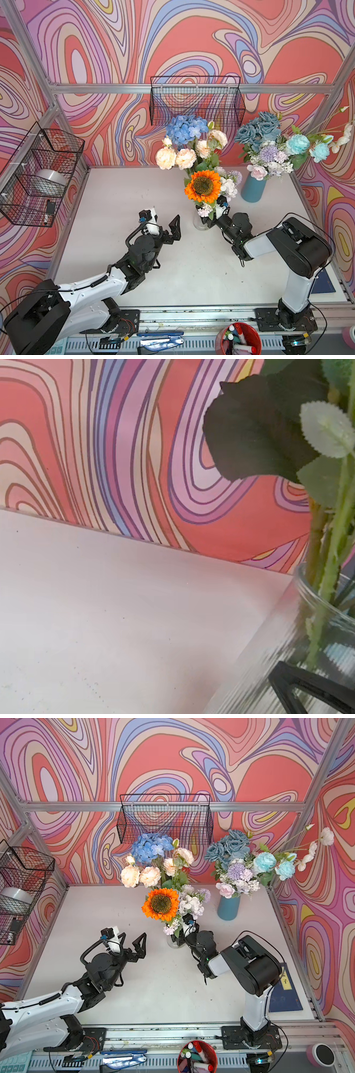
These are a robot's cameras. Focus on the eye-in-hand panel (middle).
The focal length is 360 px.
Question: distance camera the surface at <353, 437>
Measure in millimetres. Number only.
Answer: 184

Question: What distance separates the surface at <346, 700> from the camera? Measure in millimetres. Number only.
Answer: 198

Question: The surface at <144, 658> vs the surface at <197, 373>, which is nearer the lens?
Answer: surface at <144, 658>

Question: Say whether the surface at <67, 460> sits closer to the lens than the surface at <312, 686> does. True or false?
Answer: False

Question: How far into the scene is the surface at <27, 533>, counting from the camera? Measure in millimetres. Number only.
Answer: 482

